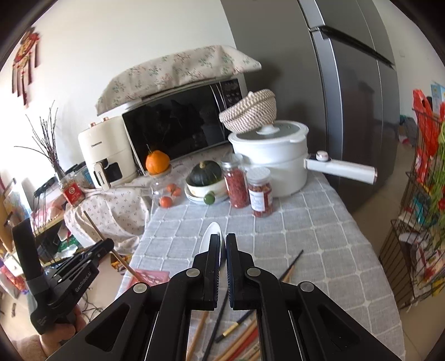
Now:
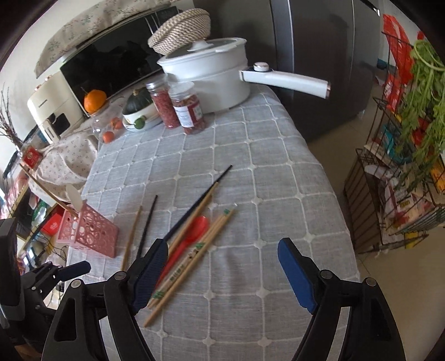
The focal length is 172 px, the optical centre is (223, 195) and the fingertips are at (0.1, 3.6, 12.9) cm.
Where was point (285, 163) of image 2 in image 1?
[345, 246]
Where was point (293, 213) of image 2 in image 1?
[354, 287]
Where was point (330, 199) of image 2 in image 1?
[379, 271]
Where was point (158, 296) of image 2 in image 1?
out of view
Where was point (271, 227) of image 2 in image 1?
[339, 300]
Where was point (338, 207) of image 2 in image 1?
[385, 277]
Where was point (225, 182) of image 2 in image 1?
[300, 266]
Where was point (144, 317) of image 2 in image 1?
out of view
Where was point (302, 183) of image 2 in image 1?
[359, 262]
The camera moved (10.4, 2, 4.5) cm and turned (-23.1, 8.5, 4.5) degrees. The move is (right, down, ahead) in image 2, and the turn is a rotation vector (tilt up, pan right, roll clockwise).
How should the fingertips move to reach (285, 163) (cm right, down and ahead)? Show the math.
Match in image 1: (345, 246)
Lens distortion: too large to triangulate
Depth by eye ≈ 29.3 cm
Right of the camera ≈ 11.1 cm
Down from the camera ≈ -5.8 cm
Offset = (right, down, depth) - fingertips = (11.1, -5.8, 29.3) - (0.1, 3.6, 12.9) = (11.0, -9.4, 16.4) cm
Between the fingers? no
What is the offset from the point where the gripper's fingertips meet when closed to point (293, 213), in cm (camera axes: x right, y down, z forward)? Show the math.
Match in image 1: (354, 287)
Lens distortion: too large to triangulate
Depth by eye ≈ 24.1 cm
Right of the camera ≈ 10.5 cm
Down from the camera ≈ 2.7 cm
Offset = (right, down, depth) - fingertips = (10.5, 2.7, 24.1) - (0.1, 3.6, 12.9) = (10.4, -0.9, 11.2) cm
Between the fingers? no
